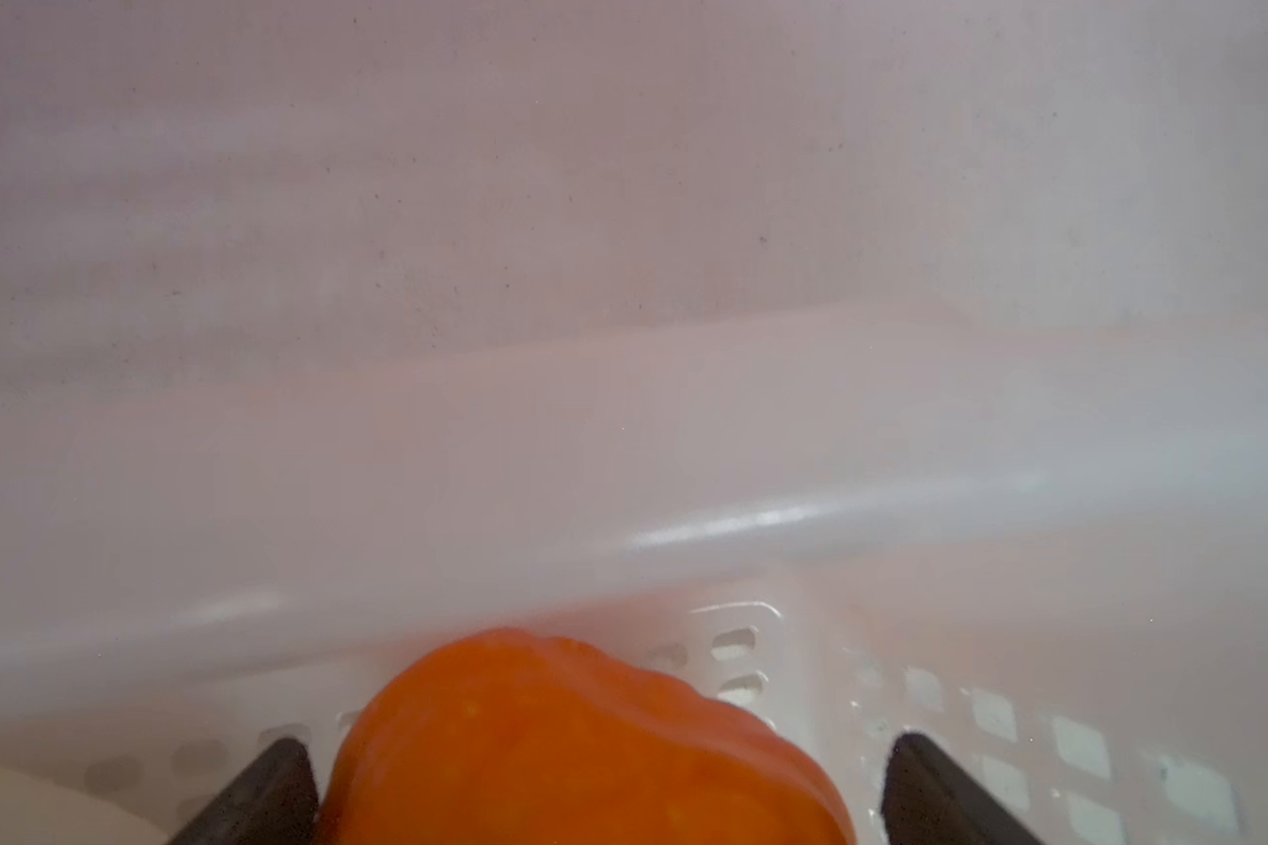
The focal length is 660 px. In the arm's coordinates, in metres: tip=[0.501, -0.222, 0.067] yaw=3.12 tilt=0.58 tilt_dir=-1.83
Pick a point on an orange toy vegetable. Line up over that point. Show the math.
Orange toy vegetable: pixel (577, 833)
Spot straight below the gripper: (594, 783)
Offset right in the image: about -0.005 m
Offset up in the image: about 0.006 m, ignoring height (the point only appears below the landing spot because of the viewpoint)
Image right, in the arm's axes = (cos(yaw), sin(yaw)) = (cos(3.12), sin(3.12)) = (-1.000, 0.022)
Image up, in the arm's axes = (-sin(yaw), cos(yaw)) = (-0.022, -1.000)
Move = offset right * image right + offset up * image up = -0.005 * (-1.000, 0.022) + 0.006 * (-0.022, -1.000) = (0.005, -0.006) m
New position = tip + move = (0.501, -0.222) + (0.005, -0.006) = (0.506, -0.228) m
Distance to move = sqrt(0.005^2 + (-0.006)^2) = 0.008 m
Already lined up (within 0.02 m)? 0.008 < 0.02, so yes
